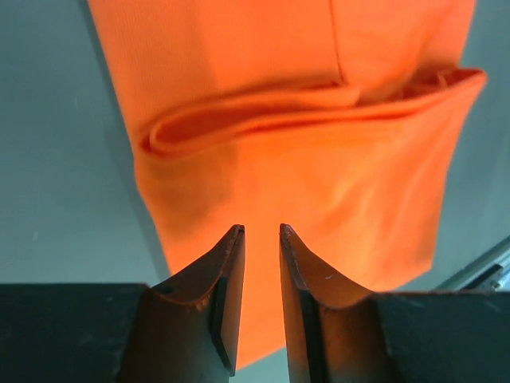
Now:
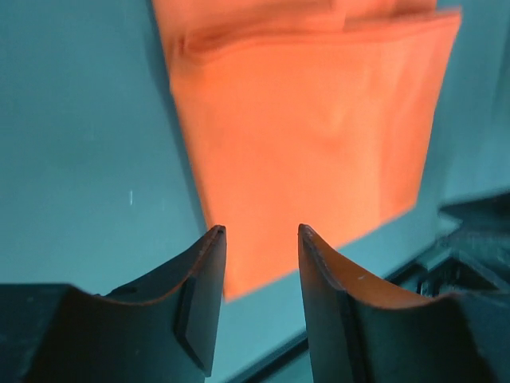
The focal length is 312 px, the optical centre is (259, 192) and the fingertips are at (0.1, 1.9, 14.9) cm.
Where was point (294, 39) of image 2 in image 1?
[296, 119]
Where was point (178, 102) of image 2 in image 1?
[143, 193]
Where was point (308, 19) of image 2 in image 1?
[316, 96]
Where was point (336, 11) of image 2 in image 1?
[349, 85]
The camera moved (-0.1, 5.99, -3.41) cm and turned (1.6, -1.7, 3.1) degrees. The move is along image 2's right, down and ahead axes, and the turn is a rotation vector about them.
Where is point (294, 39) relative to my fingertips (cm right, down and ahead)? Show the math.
Match in image 1: (296, 119)
Lens distortion: small
With the camera's turn undone = (296, 119) rotated by (-1.6, 1.7, -3.1) degrees = (301, 126)
Disparity in y = 126 − 39 = 87 px
Pixels from centre = 126 − 192 = -66 px
Depth = (focal length × move down − pixels from centre × move ahead) / disparity = (312 × 5.99 − (-66) × (-3.41)) / 87 = (1868.88 − 225.06) / 87 = 1643.82 / 87 = 18.9 cm
Right of the camera = (x − centre x) × depth / focal length = (294 − 259) × 18.9 / 312 = 2.1 cm
Down from the camera = (y − centre y) × depth / focal length = (39 − 192) × 18.9 / 312 = -9.3 cm
From the fingertips = (right, down, depth) − fingertips = (2.1, -9.3, 18.9) − (0.1, 1.9, 14.9) = (2.0, -11.2, 4.0) cm
Would the fingertips close on that exact spot? no
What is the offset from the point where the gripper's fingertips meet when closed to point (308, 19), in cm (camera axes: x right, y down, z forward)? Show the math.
Match in image 1: (316, 96)
Lens distortion: small
With the camera's turn undone = (316, 96) rotated by (-1.6, 1.7, -3.1) degrees = (320, 102)
Disparity in y = 102 − 19 = 83 px
Pixels from centre = 102 − 192 = -90 px
Depth = (focal length × move down − pixels from centre × move ahead) / disparity = (312 × 5.99 − (-90) × (-3.41)) / 83 = (1868.88 − 306.9) / 83 = 1561.98 / 83 = 18.8 cm
Right of the camera = (x − centre x) × depth / focal length = (308 − 259) × 18.8 / 312 = 3.0 cm
Down from the camera = (y − centre y) × depth / focal length = (19 − 192) × 18.8 / 312 = -10.4 cm
From the fingertips = (right, down, depth) − fingertips = (3.0, -10.4, 18.8) − (0.1, 1.9, 14.9) = (2.9, -12.3, 3.9) cm
Would the fingertips close on that exact spot? no
